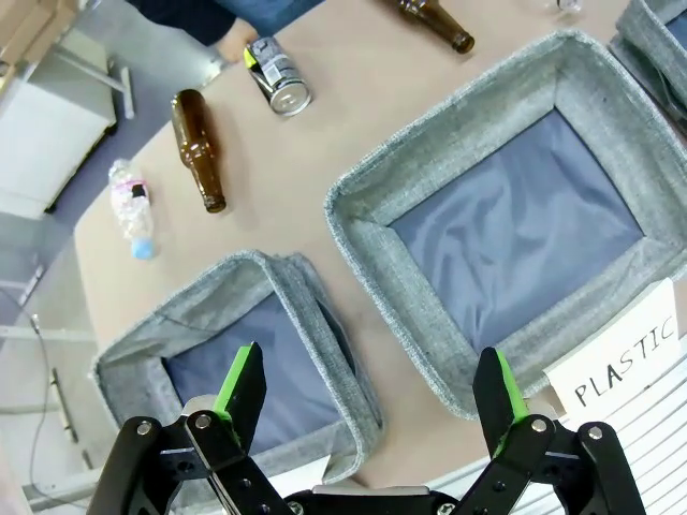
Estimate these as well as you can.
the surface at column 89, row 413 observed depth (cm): 176.3
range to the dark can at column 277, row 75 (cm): 41.8
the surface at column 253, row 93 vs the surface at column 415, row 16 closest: surface at column 415, row 16
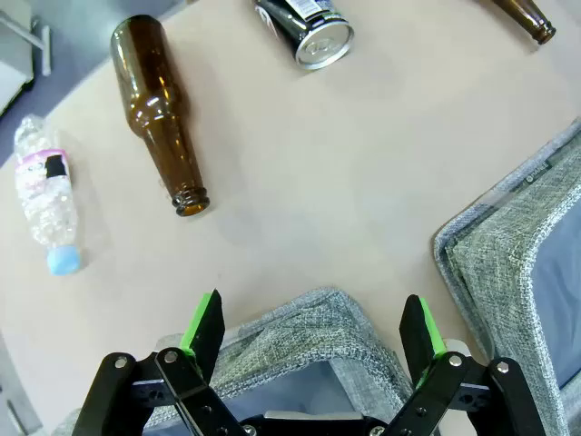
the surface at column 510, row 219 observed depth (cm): 14.8
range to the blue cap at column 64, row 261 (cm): 24.5
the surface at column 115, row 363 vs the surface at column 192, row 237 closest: surface at column 115, row 363
